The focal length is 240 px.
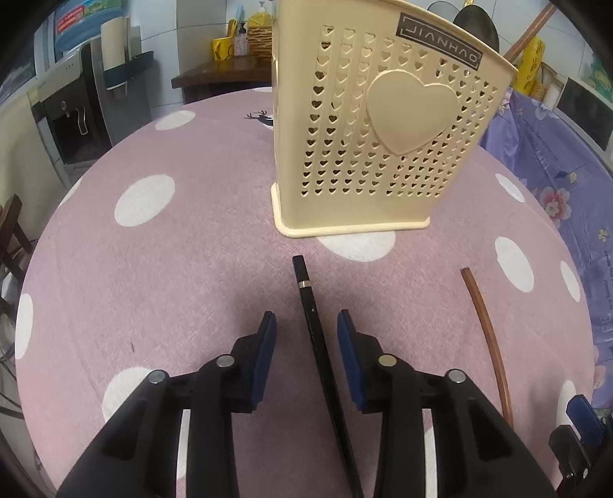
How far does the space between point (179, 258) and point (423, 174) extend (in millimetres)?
176

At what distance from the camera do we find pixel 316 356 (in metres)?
0.118

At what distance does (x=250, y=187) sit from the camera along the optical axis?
19.4cm

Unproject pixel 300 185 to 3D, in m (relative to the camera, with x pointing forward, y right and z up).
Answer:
(0.132, -0.004, 0.041)

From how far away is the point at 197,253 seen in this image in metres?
0.151

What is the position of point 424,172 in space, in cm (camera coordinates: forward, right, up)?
(13.3, 7.7, 5.6)

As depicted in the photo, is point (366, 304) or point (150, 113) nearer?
point (366, 304)

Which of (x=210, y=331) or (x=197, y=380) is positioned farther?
(x=210, y=331)

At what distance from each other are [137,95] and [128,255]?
81.9 cm

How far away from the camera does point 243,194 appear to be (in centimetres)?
18.8

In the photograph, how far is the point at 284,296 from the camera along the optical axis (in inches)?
5.49

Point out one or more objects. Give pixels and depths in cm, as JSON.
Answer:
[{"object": "utensil holder", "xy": [383, 126], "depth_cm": 10.1}]

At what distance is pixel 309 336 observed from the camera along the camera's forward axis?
0.418 ft

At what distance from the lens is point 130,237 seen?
0.500ft

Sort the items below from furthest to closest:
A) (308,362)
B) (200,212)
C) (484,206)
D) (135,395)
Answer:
(484,206)
(200,212)
(308,362)
(135,395)

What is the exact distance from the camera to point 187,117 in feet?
0.938

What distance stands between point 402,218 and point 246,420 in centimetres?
17.3

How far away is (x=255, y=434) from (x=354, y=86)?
17.2 centimetres
